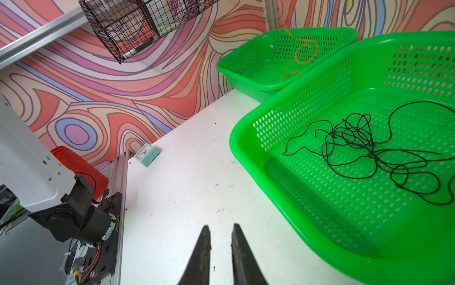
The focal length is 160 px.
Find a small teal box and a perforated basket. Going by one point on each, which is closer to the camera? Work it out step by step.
Small teal box: pixel (147, 153), depth ≈ 49.8 cm
Perforated basket: pixel (383, 235), depth ≈ 19.4 cm
Comparison: 19.4 < 49.8
Closer: perforated basket
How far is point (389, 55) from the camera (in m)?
0.30
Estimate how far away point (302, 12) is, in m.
0.52
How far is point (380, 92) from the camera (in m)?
0.33
